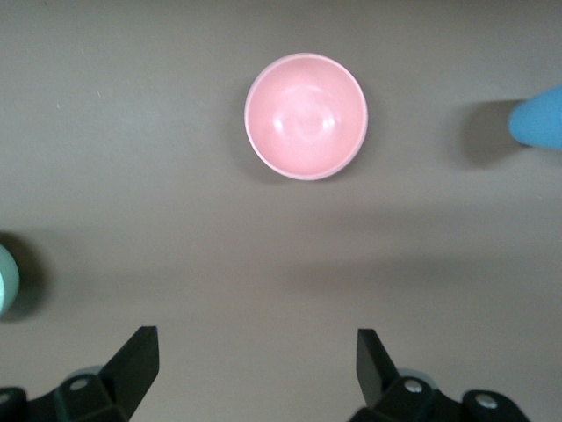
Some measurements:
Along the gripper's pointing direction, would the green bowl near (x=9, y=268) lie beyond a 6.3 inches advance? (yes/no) Yes
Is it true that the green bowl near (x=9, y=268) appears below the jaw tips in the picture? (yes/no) No
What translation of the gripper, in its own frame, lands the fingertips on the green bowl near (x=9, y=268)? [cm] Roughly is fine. 35 centimetres left; 5 centimetres down; 28 centimetres forward
